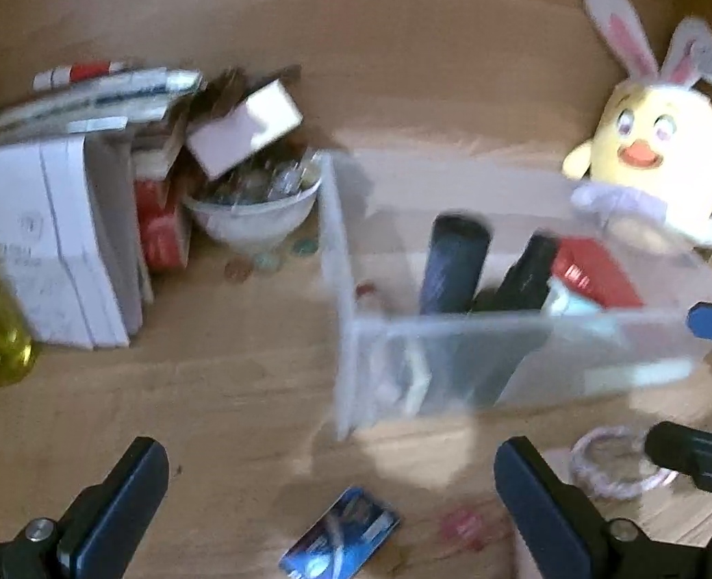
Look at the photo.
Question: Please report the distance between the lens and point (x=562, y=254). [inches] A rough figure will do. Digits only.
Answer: 12

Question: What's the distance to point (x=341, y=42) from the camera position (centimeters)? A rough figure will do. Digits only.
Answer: 30

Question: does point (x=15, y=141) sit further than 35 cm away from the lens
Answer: no

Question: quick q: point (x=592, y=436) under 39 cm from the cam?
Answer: yes

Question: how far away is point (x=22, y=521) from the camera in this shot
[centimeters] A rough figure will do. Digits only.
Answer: 13

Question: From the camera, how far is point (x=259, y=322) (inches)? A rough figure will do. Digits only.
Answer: 10

